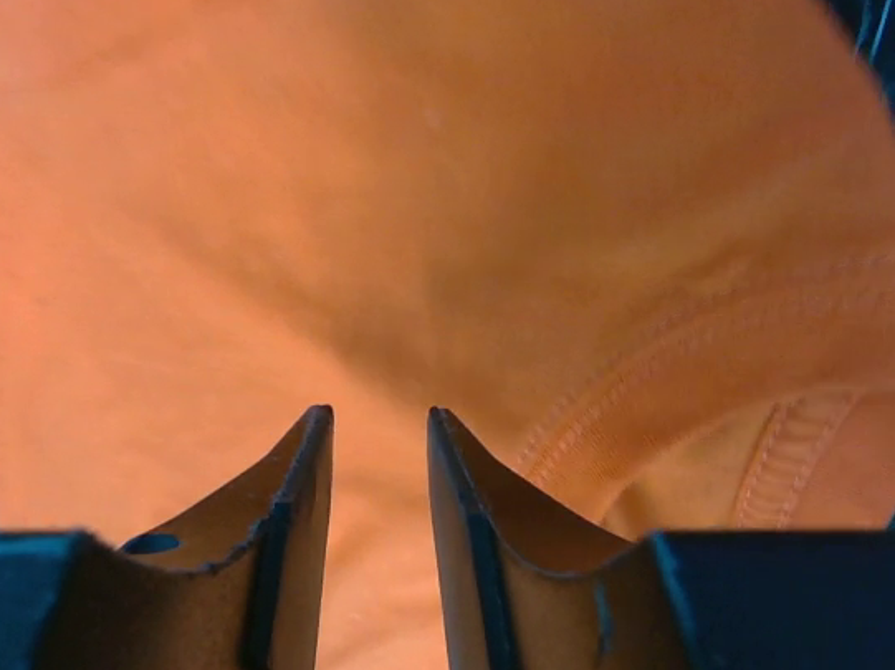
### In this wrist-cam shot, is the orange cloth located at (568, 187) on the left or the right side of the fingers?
right

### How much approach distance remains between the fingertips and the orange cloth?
roughly 1.2 in

